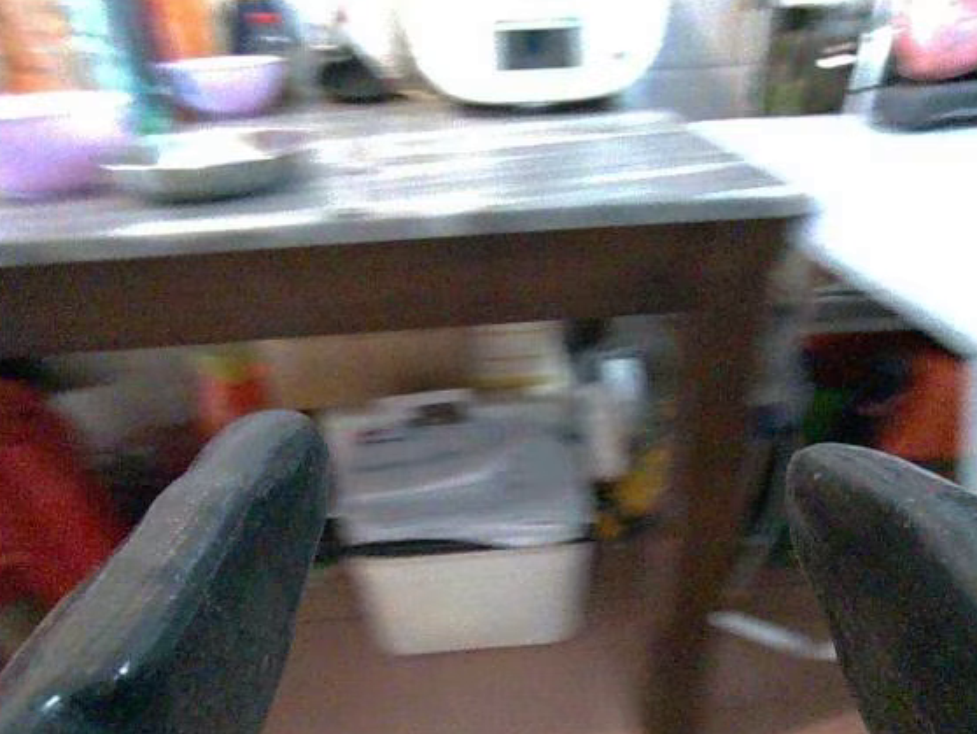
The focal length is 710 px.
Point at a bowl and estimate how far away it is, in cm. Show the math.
Pixel: (216, 86)
Edges: (170, 86), (282, 86)
Span in pixels = 282 - 170 = 112 px
Physical span ≈ 13.3 cm
Depth = focal length * physical span / span in pixels = 710 * 13.3 / 112 = 84.3 cm
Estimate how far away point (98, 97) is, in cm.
60.8
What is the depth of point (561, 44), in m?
0.81
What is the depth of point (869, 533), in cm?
8.2
